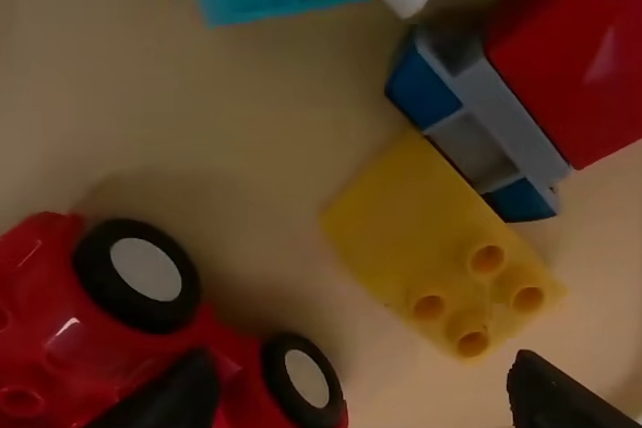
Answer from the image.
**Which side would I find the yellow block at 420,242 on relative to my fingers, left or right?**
right

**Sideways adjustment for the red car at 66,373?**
left by 5.3 cm

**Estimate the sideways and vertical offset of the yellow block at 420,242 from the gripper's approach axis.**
right by 1.3 cm and up by 2.7 cm

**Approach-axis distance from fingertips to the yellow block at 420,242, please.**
1.2 cm

